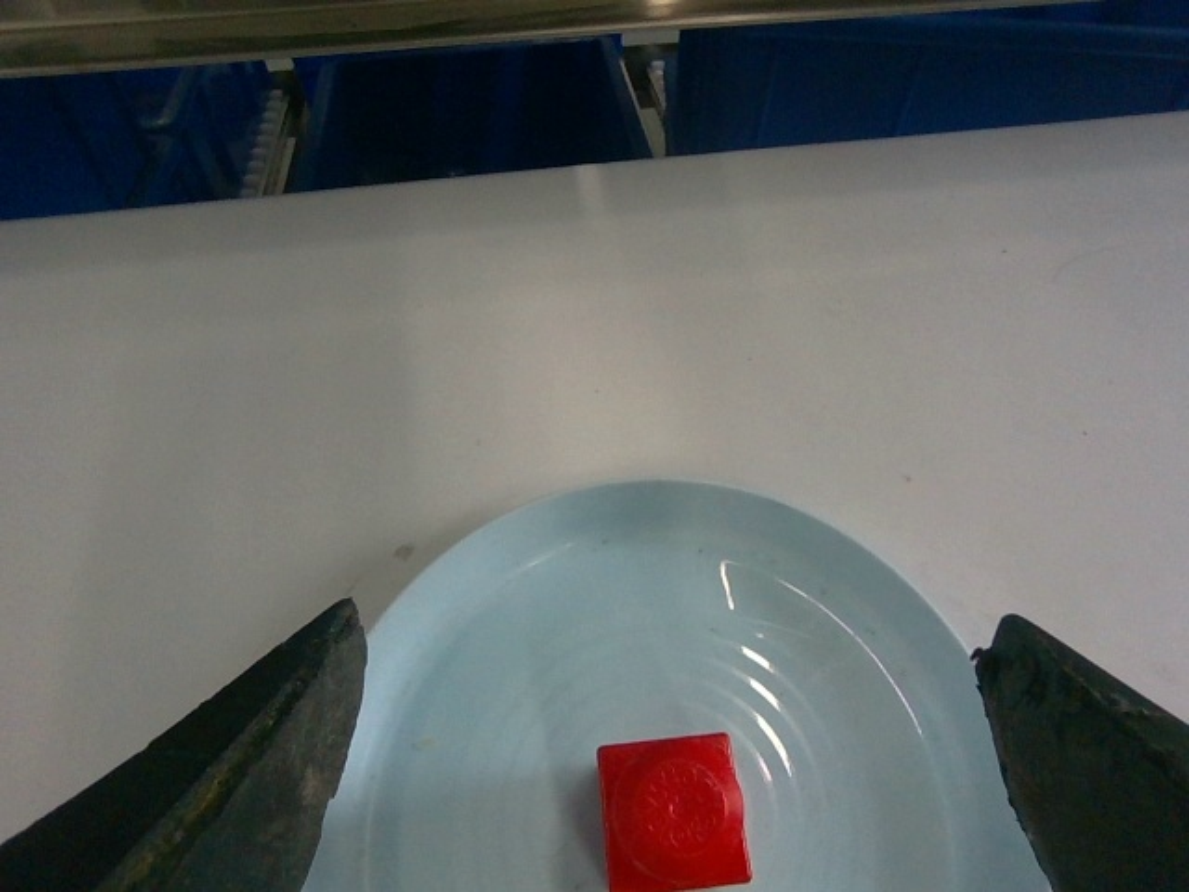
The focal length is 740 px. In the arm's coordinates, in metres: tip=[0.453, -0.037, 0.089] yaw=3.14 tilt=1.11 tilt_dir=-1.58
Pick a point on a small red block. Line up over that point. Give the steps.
Small red block: pixel (677, 813)
Spot straight below the gripper: (646, 741)
Offset right in the image ~ 0.006 m
Offset up in the image ~ -0.014 m
Image right, in the arm's axes = (cos(yaw), sin(yaw)) = (cos(3.14), sin(3.14)) = (-1.000, 0.002)
Image up, in the arm's axes = (-sin(yaw), cos(yaw)) = (-0.002, -1.000)
Move = offset right * image right + offset up * image up = 0.006 * (-1.000, 0.002) + (-0.014) * (-0.002, -1.000) = (-0.006, 0.014) m
New position = tip + move = (0.453, -0.037) + (-0.006, 0.014) = (0.447, -0.023) m
Distance to move = sqrt((-0.006)**2 + 0.014**2) = 0.015 m
Lined up already (within 0.02 m)? 0.015 < 0.02, so yes
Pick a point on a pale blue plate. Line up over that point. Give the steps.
Pale blue plate: pixel (560, 746)
Spot straight below the gripper: (646, 741)
Offset right in the image ~ -0.022 m
Offset up in the image ~ 0.009 m
Image right, in the arm's axes = (cos(yaw), sin(yaw)) = (cos(3.14), sin(3.14)) = (-1.000, 0.002)
Image up, in the arm's axes = (-sin(yaw), cos(yaw)) = (-0.002, -1.000)
Move = offset right * image right + offset up * image up = -0.022 * (-1.000, 0.002) + 0.009 * (-0.002, -1.000) = (0.022, -0.009) m
New position = tip + move = (0.453, -0.037) + (0.022, -0.009) = (0.475, -0.046) m
Distance to move = sqrt(0.022**2 + (-0.009)**2) = 0.024 m
Lined up already (within 0.02 m)? 0.024 >= 0.02, so no
